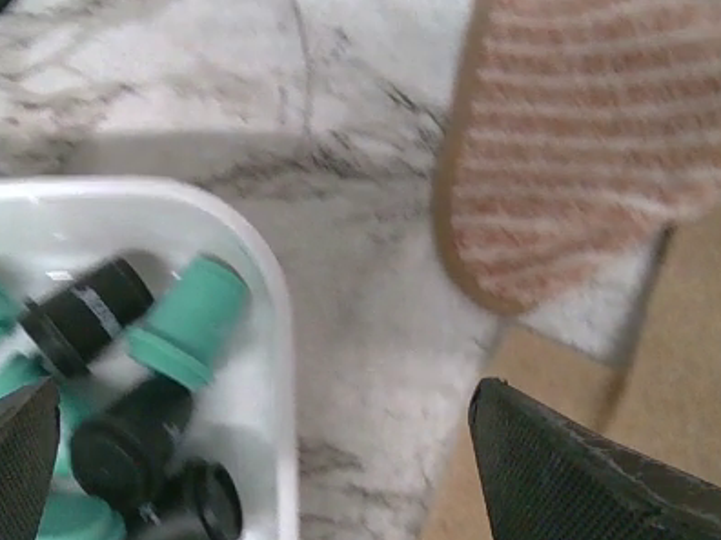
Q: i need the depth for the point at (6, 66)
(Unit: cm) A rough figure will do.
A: Its depth is about 30 cm.
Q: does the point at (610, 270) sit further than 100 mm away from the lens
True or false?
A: True
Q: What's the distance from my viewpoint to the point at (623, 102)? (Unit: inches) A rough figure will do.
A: Maybe 11 in.
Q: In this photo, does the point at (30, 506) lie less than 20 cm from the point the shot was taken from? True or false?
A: True
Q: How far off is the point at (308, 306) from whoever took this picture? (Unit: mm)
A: Maybe 283 mm.
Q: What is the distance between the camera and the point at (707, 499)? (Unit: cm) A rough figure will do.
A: I'd say 9 cm.
